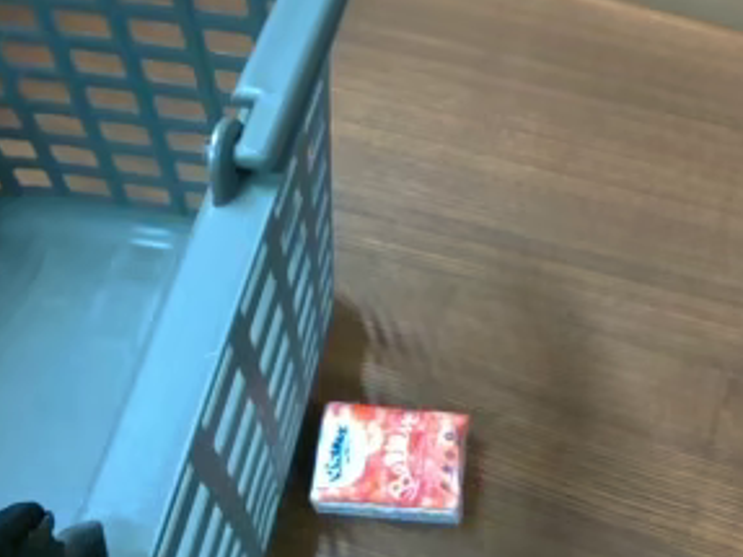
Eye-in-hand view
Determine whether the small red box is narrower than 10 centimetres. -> yes
